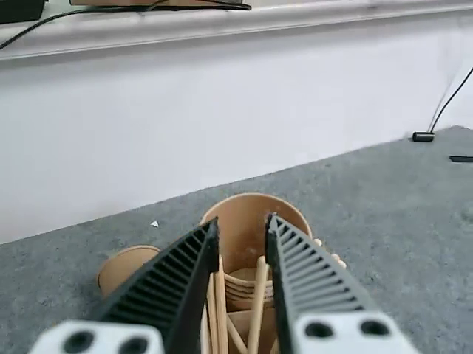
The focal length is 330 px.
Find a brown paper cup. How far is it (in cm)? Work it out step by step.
Position in the image: (119, 267)
Opposite edges: (98, 285), (145, 245)
Apparent size = √((145 − 98)² + (285 − 245)²) = 62 px
Physical size ≈ 6.2 cm
Depth = focal length × physical size ÷ apparent size = 330 × 6.2 ÷ 62 = 33.0 cm
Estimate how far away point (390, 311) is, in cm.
35.9
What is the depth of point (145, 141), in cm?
44.9
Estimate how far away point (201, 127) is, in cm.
47.0
